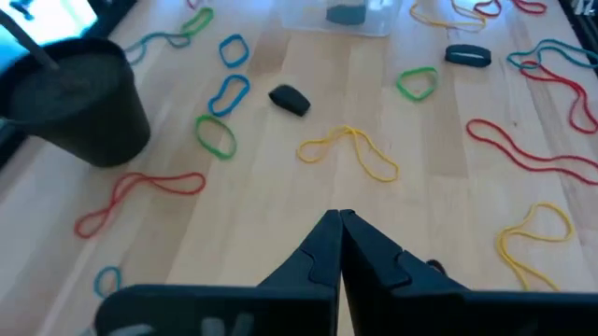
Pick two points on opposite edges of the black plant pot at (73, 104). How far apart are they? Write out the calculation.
Actual span ≈ 12.5 cm
Edge pixels: (51, 44), (87, 161)
Apparent span = √((87 − 51)² + (161 − 44)²) = 122 px
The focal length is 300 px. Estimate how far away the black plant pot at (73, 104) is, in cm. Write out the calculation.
Distance = focal length × actual span / apparent span = 300 × 12.5 / 122 = 30.7 cm
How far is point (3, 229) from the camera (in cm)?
30.5
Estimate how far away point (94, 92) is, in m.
0.290
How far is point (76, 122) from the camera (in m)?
0.263
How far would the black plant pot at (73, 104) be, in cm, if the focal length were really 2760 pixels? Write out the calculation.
Distance = focal length × actual span / apparent span = 2760 × 12.5 / 122 = 282.8 cm
